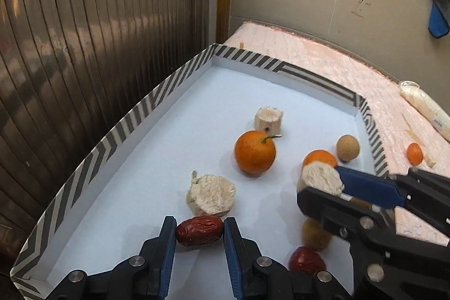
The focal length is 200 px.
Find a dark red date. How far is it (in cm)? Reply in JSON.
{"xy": [200, 231], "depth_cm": 10.9}
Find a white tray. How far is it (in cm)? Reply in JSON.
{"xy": [142, 108], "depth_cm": 15.9}
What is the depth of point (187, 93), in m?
0.218
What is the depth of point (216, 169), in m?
0.160
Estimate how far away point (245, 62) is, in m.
0.237
